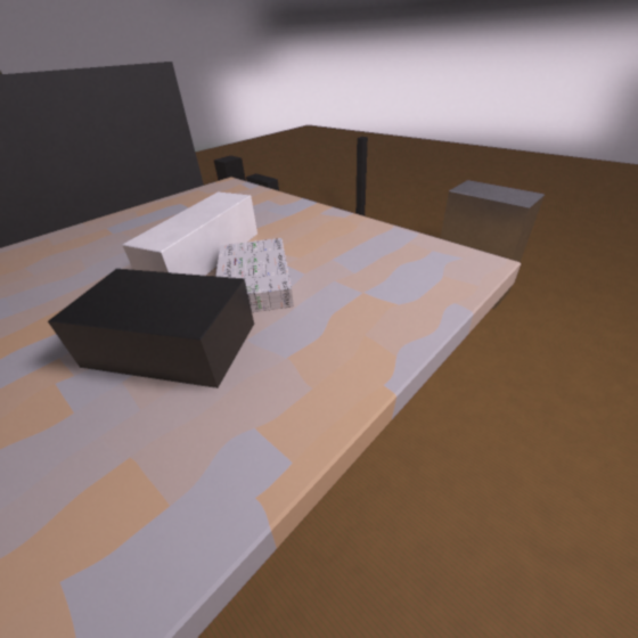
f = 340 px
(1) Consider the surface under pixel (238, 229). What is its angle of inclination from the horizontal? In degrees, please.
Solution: approx. 90 deg
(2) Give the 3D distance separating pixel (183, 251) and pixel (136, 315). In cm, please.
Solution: approx. 12 cm
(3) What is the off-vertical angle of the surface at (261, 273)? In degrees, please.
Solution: approx. 90 deg
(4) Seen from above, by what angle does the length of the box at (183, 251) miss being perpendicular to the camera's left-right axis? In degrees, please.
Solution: approx. 25 deg
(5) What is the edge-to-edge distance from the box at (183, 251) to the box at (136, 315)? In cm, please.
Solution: approx. 3 cm
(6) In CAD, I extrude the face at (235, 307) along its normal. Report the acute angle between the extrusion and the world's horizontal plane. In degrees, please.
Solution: approx. 0 deg
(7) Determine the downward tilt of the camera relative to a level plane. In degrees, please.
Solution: approx. 39 deg
